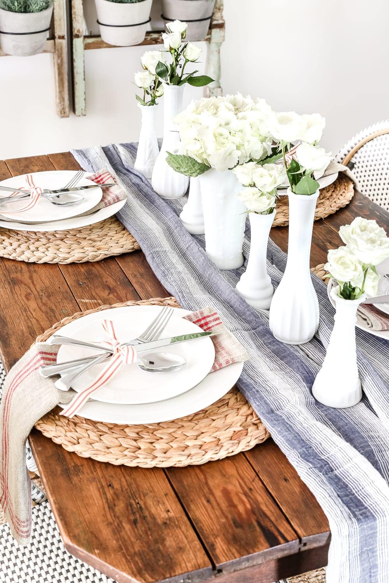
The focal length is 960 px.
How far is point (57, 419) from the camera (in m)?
1.302
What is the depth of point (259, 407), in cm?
131.6
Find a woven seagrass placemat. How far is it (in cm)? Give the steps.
Location: (160, 437)
Endpoints: (41, 419), (268, 435)
Span in the image = sqrt((268 - 41)^2 + (435 - 419)^2) = 228 px
Real span ≈ 30.3 cm
Distance from the camera = focal length * real span / span in the image = 960 * 30.3 / 228 = 127.6 cm
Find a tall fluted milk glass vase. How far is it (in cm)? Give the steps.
Location: (297, 278)
Endpoints: (292, 343), (302, 195)
Span in the image = sqrt((302 - 292)^2 + (343 - 195)^2) = 148 px
Real span ≈ 22.3 cm
Distance from the camera = focal length * real span / span in the image = 960 * 22.3 / 148 = 144.6 cm
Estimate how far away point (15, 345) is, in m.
1.469
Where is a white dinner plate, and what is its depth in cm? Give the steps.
Location: (164, 407)
Endpoints: (60, 405), (233, 384)
Span in the image = sqrt((233 - 60)^2 + (405 - 384)^2) = 174 px
Real span ≈ 23.5 cm
Distance from the camera = focal length * real span / span in the image = 960 * 23.5 / 174 = 129.7 cm
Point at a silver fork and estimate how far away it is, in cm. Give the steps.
Location: (80, 362)
Endpoints: (39, 369), (172, 315)
Span in the image = sqrt((172 - 39)^2 + (369 - 315)^2) = 144 px
Real span ≈ 20.9 cm
Distance from the camera = focal length * real span / span in the image = 960 * 20.9 / 144 = 139.3 cm
